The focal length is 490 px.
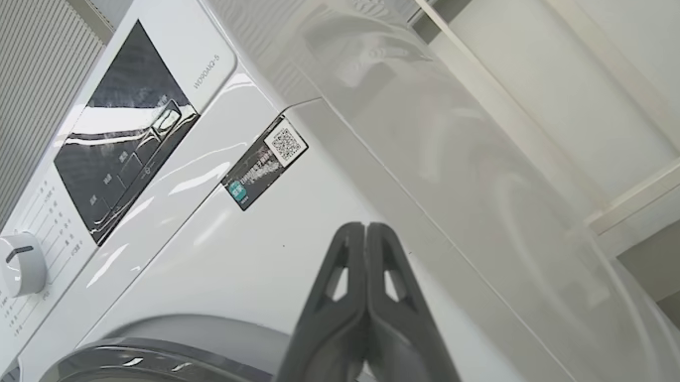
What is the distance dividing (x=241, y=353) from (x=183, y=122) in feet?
0.48

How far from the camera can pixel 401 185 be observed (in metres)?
0.30

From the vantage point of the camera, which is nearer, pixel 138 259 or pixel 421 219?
pixel 421 219

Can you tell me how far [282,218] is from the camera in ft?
0.94

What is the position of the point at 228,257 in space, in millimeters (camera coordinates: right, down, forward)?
(-69, 41, 312)

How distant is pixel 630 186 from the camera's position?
96.6 centimetres

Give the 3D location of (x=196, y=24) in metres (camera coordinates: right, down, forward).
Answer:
(-0.084, -0.097, 0.282)

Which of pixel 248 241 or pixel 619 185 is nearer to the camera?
pixel 248 241

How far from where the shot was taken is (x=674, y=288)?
2.881ft

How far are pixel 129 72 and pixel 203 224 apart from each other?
4.31 inches

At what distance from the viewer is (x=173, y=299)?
343mm

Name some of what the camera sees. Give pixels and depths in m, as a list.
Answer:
- control panel [123, 139]: 0.327 m
- machine [313, 216]: 0.275 m
- pale metal railing [670, 127]: 0.858 m

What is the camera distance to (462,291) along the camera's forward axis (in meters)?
0.26

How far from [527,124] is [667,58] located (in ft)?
0.92

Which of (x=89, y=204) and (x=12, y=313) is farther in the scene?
(x=12, y=313)

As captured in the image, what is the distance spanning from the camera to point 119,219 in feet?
1.14

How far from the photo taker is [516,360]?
262 millimetres

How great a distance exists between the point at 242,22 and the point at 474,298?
210 millimetres
